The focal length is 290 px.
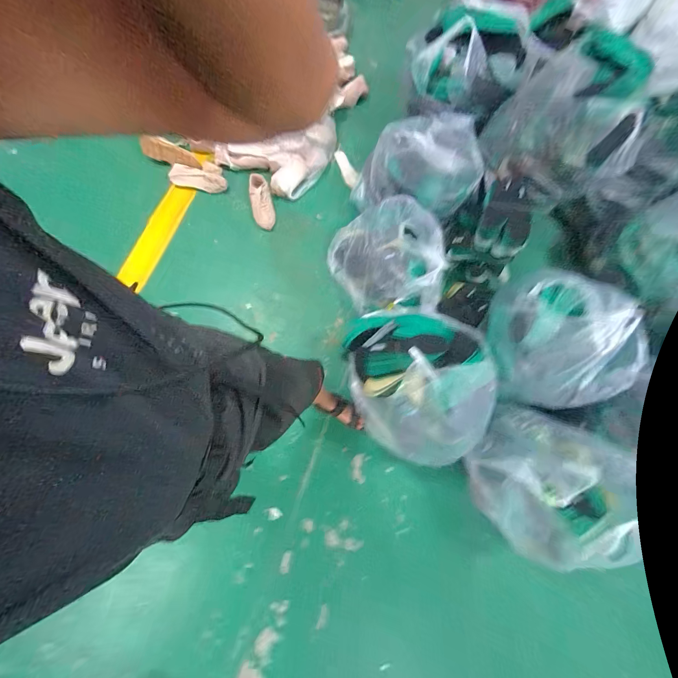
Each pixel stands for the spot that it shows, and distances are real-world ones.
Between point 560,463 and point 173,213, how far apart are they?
187.4cm

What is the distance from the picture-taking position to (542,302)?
3.044 ft

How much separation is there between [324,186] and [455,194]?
25.33 inches

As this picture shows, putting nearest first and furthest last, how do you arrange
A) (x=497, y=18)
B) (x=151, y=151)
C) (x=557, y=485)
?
(x=557, y=485), (x=497, y=18), (x=151, y=151)

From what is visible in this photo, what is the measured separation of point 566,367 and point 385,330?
1.942ft

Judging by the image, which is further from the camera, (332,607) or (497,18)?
(497,18)

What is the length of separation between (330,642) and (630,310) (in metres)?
1.498

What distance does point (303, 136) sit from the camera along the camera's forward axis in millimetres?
1355

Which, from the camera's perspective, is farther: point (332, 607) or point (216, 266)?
point (216, 266)

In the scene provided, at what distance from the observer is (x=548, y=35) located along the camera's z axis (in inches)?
54.89

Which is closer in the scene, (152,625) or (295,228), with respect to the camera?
(152,625)

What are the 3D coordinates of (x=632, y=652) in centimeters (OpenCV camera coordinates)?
(105.2, 112.5, 105.1)

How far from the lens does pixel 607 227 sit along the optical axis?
4.121 feet

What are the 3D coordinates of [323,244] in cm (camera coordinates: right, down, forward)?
(-7.8, -46.7, 144.0)

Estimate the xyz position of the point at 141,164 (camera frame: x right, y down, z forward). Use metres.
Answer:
(-0.954, -0.842, 1.414)

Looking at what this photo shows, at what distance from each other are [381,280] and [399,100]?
39.63 inches

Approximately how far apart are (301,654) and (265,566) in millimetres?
294

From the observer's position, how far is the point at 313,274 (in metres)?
1.405

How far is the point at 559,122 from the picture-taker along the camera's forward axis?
1016mm

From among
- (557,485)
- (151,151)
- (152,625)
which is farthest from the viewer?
(151,151)

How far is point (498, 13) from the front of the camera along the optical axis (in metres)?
1.183

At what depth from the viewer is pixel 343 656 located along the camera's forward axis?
1.049 metres

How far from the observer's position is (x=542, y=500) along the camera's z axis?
91.3 centimetres
